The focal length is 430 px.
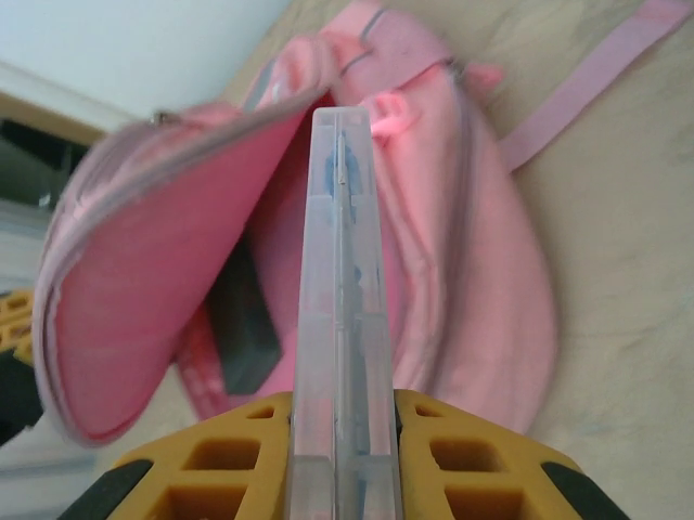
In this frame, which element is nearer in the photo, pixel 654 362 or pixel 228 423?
pixel 228 423

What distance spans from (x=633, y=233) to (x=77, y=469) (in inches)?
35.85

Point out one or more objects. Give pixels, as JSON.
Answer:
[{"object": "flat clear case", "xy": [342, 260]}]

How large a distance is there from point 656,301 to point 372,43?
268 mm

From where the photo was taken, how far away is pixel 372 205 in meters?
0.097

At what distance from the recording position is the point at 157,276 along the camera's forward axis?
24.2 centimetres

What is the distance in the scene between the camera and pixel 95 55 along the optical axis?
2.194 ft

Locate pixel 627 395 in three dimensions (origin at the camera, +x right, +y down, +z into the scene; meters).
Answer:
(0.145, 0.071, 0.217)

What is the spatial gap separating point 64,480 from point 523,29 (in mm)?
932

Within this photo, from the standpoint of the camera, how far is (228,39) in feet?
2.230

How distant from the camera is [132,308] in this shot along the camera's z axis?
239mm

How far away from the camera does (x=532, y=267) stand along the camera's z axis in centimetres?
23.0

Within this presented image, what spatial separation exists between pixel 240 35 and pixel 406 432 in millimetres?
739

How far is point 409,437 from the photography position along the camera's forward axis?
0.070 m

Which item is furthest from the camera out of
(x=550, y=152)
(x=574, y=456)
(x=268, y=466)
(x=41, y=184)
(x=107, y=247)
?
(x=41, y=184)

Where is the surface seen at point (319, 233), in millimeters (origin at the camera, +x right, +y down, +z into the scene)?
(-5, -5, 92)

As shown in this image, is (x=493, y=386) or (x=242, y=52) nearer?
(x=493, y=386)

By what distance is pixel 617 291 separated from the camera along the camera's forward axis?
23.0cm
